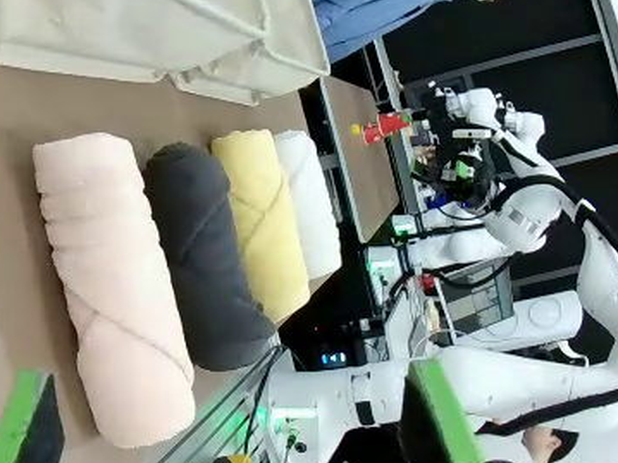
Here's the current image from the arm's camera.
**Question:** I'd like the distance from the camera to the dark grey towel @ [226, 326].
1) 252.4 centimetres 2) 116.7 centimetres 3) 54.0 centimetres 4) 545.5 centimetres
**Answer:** 3) 54.0 centimetres

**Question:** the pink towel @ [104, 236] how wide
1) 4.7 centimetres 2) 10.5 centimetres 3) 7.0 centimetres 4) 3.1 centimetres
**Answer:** 3) 7.0 centimetres

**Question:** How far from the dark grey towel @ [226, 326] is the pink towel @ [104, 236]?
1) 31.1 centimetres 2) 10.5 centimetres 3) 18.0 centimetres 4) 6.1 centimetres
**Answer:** 3) 18.0 centimetres

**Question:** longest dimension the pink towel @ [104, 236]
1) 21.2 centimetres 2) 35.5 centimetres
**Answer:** 1) 21.2 centimetres

